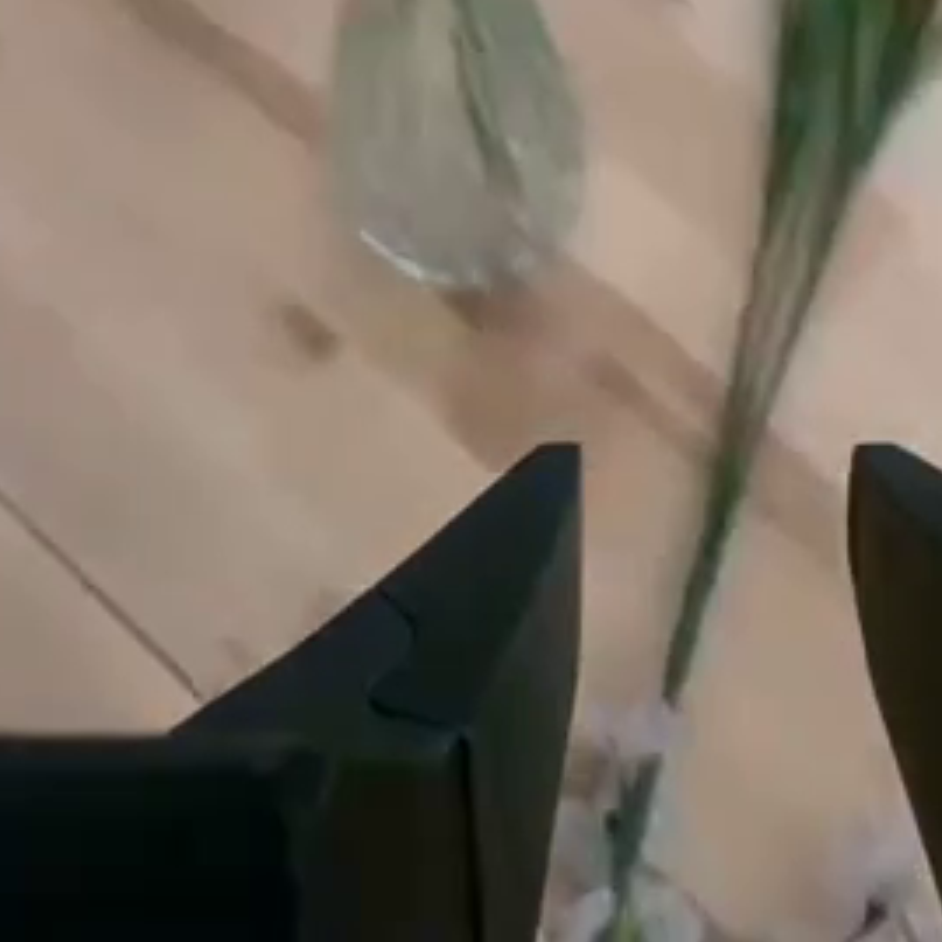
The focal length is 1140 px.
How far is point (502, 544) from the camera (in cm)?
8.2
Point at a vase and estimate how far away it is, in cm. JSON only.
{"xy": [456, 141], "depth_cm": 33.7}
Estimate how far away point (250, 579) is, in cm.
29.5
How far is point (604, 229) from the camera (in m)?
0.333
